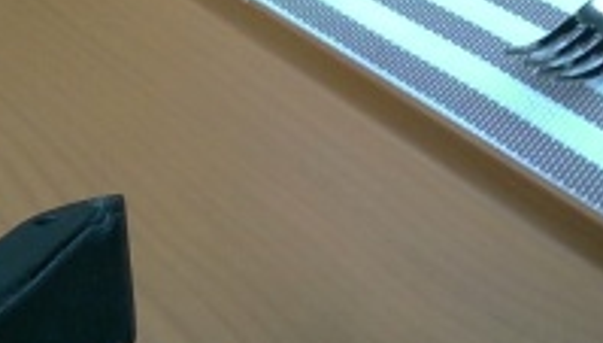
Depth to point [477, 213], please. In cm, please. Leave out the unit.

16.8

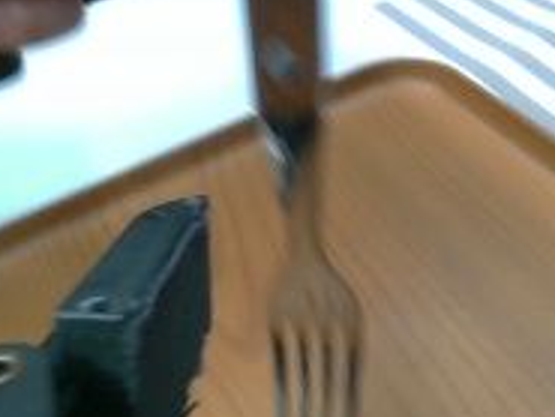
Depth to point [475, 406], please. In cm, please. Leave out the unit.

19.4

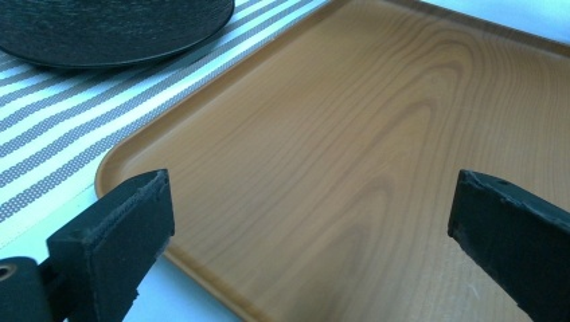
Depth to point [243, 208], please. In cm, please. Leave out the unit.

16.5

